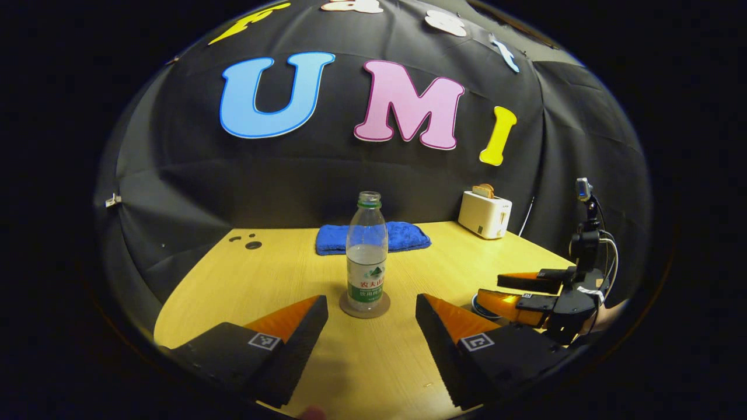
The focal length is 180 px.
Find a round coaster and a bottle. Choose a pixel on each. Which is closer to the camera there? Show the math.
Round coaster: at (377, 311), depth ≈ 31.6 cm
Bottle: at (366, 244), depth ≈ 25.6 cm
Compare the depths: 25.6 < 31.6
Closer: bottle
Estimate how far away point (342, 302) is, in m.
0.331
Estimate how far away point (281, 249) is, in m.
0.504
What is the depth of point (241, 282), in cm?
33.9
